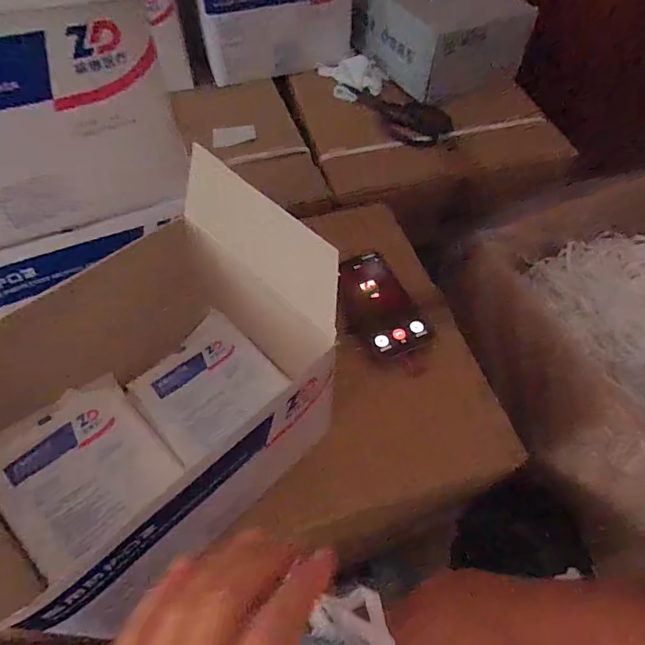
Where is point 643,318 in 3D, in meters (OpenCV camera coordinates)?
(0.451, -0.005, 0.662)

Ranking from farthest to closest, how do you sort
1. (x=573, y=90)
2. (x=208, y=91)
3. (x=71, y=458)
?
(x=208, y=91) → (x=573, y=90) → (x=71, y=458)

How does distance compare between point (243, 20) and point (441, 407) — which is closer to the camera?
point (441, 407)

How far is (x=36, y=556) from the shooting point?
371 mm

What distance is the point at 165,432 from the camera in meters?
0.46

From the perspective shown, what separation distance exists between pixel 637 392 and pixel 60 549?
70.4 centimetres

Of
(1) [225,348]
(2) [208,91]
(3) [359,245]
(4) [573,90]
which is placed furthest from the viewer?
(2) [208,91]

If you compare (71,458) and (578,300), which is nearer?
(71,458)

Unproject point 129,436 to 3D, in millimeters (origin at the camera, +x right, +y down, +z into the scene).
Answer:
(-181, 107, 442)

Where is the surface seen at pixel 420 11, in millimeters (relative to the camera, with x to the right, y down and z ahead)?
(171, -544, 824)

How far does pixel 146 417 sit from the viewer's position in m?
0.47

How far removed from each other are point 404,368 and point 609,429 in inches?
9.55

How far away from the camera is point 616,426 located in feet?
1.73

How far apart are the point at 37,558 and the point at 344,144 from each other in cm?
69.1

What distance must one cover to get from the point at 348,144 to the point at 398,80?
0.18 metres

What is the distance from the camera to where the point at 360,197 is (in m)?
0.69

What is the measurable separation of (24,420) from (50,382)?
3.9 centimetres

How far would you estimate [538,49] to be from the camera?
2.689ft

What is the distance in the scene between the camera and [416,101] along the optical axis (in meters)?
0.82

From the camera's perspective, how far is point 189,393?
1.579 ft

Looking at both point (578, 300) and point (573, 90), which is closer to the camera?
point (578, 300)

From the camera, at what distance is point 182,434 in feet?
1.50

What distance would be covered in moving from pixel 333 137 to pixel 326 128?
0.079ft
